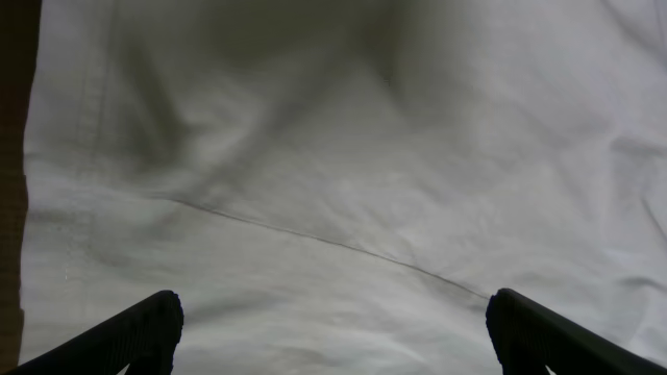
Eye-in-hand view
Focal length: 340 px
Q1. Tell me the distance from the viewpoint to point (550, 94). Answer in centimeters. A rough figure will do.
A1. 18

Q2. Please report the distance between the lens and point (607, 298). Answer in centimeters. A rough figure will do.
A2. 24

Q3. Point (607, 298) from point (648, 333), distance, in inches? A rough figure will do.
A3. 3

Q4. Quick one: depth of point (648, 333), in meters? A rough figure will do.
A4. 0.27

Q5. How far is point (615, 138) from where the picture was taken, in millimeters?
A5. 199

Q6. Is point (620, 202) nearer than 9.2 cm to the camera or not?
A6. nope

